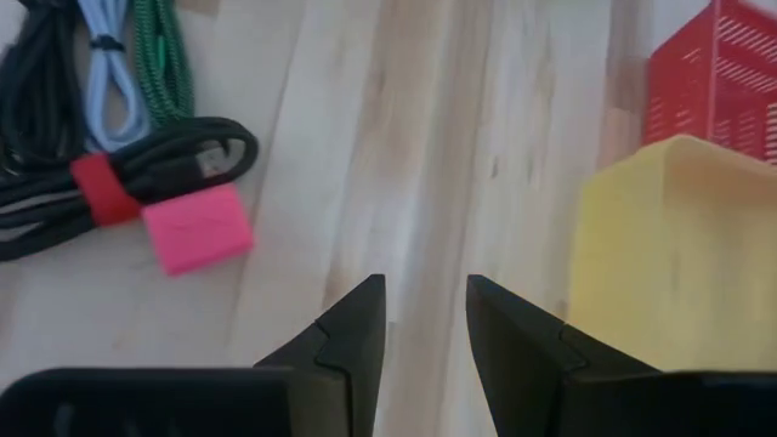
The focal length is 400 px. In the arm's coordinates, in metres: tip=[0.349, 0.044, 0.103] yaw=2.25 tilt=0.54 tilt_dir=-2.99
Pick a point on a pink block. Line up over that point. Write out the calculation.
Pink block: at (198, 225)
Where the gripper would land: (347, 274)
Gap right in the image ≈ -0.073 m
Gap up in the image ≈ 0.022 m
Image right, in the arm's axes = (cos(yaw), sin(yaw)) = (cos(2.25), sin(2.25)) = (-0.628, 0.778)
Image up, in the arm's axes = (-sin(yaw), cos(yaw)) = (-0.778, -0.628)
Move = gap right · image right + gap up · image up = -0.073 · (-0.628, 0.778) + 0.022 · (-0.778, -0.628) = (0.029, -0.071) m
Target = tip + move = (0.349, 0.044) + (0.029, -0.071) = (0.378, -0.027) m
Distance to move = √(0.029² + (-0.071)²) = 0.077 m
Lined up before the move (within 0.02 m)? 0.077 ≥ 0.02, so no
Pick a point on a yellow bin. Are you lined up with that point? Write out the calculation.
Yellow bin: at (675, 259)
Where the gripper would land: (347, 274)
Gap right in the image ≈ 0.249 m
Gap up in the image ≈ 0.010 m
Image right, in the arm's axes = (cos(yaw), sin(yaw)) = (cos(2.25), sin(2.25)) = (-0.628, 0.778)
Image up, in the arm's axes = (-sin(yaw), cos(yaw)) = (-0.778, -0.628)
Move = gap right · image right + gap up · image up = 0.249 · (-0.628, 0.778) + 0.010 · (-0.778, -0.628) = (-0.164, 0.187) m
Target = tip + move = (0.349, 0.044) + (-0.164, 0.187) = (0.185, 0.231) m
Distance to move = √((-0.164)² + 0.187²) = 0.249 m
Lined up (within 0.02 m)? 0.249 ≥ 0.02, so no
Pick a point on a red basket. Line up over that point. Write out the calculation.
Red basket: at (713, 66)
Where the gripper would land: (347, 274)
Gap right in the image ≈ 0.219 m
Gap up in the image ≈ 0.130 m
Image right, in the arm's axes = (cos(yaw), sin(yaw)) = (cos(2.25), sin(2.25)) = (-0.628, 0.778)
Image up, in the arm's axes = (-sin(yaw), cos(yaw)) = (-0.778, -0.628)
Move = gap right · image right + gap up · image up = 0.219 · (-0.628, 0.778) + 0.130 · (-0.778, -0.628) = (-0.239, 0.089) m
Target = tip + move = (0.349, 0.044) + (-0.239, 0.089) = (0.110, 0.133) m
Distance to move = √((-0.239)² + 0.089²) = 0.255 m
Lined up before the move (within 0.02 m)? 0.255 ≥ 0.02, so no
